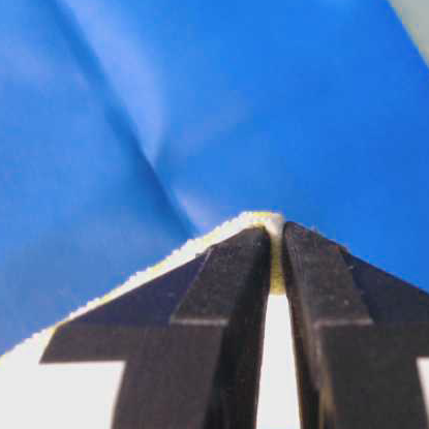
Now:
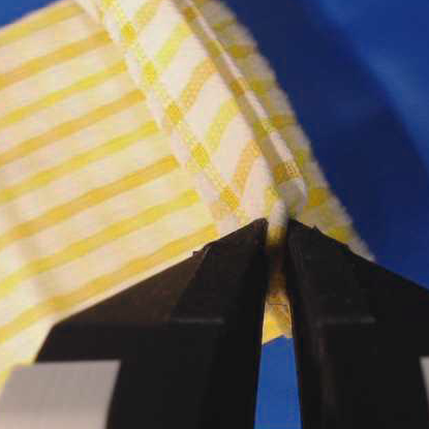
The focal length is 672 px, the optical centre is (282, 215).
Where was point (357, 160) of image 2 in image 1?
hidden
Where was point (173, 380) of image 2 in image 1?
on the gripper
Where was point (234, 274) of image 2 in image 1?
on the gripper
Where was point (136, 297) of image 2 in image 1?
on the gripper
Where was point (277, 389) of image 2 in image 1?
out of view
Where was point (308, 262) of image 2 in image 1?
on the gripper
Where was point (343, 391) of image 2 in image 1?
on the gripper
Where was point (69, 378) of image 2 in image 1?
on the gripper
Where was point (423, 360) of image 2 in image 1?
on the gripper
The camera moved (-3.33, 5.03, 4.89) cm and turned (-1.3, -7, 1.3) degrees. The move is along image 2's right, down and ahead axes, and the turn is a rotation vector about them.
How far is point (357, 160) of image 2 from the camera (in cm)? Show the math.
In image 1: hidden, so can't triangulate
Depth ~ 21.1 cm
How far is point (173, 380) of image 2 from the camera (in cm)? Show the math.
In image 1: it moves with the camera, so can't triangulate
Depth ~ 7.3 cm
